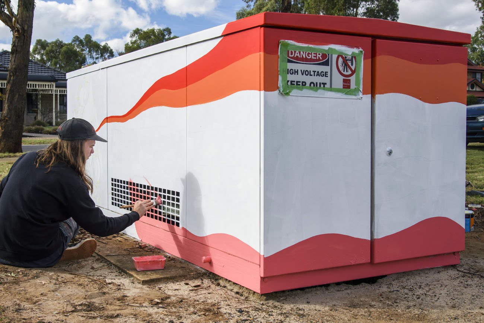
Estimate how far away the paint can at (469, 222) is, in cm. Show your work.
Edge pixels: (469, 209), (469, 232)
Physical size ≈ 26.1 cm
Apparent size = 232 − 209 = 23 px
Focal length ≈ 480 px
Depth = focal length × physical size ÷ apparent size = 480 × 26.1 ÷ 23 = 544.7 cm
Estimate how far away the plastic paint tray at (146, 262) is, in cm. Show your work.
Edge pixels: (133, 264), (165, 261)
Physical size ≈ 27.6 cm
Apparent size = √((165 − 133)² + (264 − 261)²) = 32 px
Depth = focal length × physical size ÷ apparent size = 480 × 27.6 ÷ 32 = 414.0 cm
